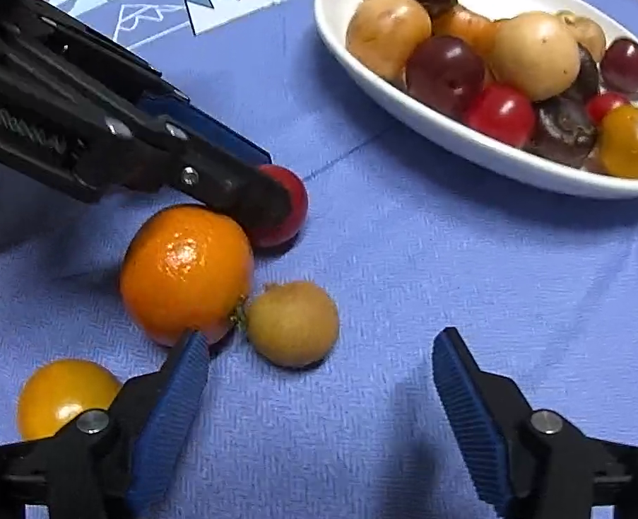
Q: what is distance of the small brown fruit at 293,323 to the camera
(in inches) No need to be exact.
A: about 5 in
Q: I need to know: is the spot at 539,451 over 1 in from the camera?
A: yes
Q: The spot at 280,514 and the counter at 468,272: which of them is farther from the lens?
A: the counter at 468,272
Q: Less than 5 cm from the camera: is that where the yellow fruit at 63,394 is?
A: no
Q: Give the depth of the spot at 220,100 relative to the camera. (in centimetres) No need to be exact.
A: about 22 cm
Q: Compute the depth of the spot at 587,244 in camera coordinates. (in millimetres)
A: about 172 mm
